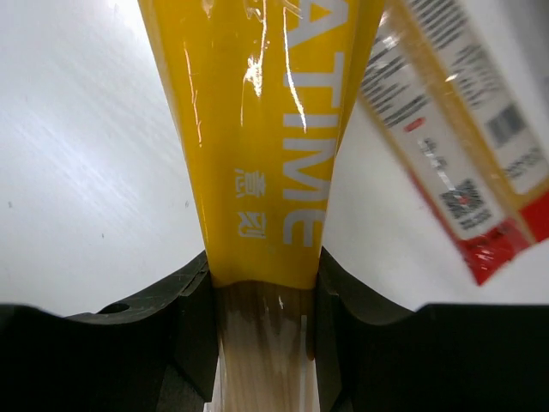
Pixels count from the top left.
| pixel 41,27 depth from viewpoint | 227 mm |
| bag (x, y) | 257,129 |
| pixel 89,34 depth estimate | 229 mm |
